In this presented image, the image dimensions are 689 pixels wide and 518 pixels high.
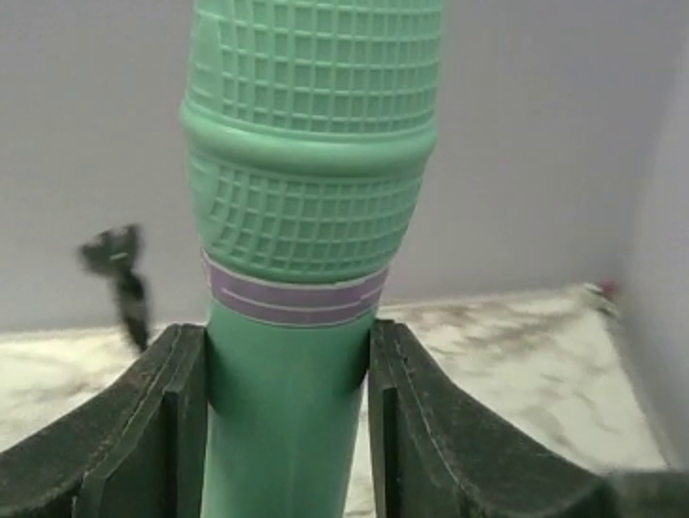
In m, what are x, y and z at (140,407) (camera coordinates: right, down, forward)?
(-0.027, 0.020, 0.097)

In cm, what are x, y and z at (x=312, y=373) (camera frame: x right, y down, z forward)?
(-0.6, 2.0, 12.8)

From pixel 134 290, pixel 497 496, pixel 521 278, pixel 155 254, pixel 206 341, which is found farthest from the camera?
pixel 521 278

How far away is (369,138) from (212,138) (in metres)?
0.023

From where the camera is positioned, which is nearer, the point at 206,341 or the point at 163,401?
the point at 163,401

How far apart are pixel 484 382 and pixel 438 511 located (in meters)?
0.693

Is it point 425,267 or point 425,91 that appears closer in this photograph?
point 425,91

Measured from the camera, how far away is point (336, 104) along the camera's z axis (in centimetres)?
10.4

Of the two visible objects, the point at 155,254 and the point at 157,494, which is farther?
the point at 155,254

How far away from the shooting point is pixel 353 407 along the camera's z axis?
139 millimetres

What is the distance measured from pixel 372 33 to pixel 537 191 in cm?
66.8

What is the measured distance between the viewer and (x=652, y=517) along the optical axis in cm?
3.3

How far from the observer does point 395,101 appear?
0.352ft

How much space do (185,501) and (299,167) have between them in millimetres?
52

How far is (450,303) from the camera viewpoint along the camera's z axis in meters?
0.819

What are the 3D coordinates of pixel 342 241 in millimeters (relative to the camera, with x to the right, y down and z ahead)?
(0, -3, 115)

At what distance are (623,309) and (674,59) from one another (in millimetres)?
272

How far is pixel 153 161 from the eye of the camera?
0.682 meters

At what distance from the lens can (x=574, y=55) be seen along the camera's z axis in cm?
64.2

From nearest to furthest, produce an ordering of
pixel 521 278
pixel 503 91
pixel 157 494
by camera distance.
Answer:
pixel 157 494
pixel 503 91
pixel 521 278

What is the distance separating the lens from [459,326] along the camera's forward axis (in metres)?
0.795

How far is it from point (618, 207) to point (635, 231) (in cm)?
4.0

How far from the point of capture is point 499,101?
66.6cm
